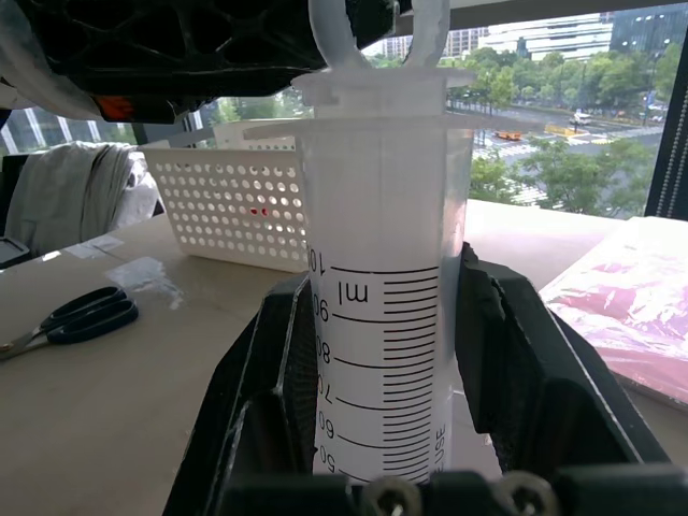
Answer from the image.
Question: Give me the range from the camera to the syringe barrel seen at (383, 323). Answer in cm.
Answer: 8.4 centimeters

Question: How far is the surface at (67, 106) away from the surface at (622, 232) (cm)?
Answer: 48.5 centimeters

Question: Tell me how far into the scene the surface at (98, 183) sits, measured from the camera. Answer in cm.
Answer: 90.5 centimeters

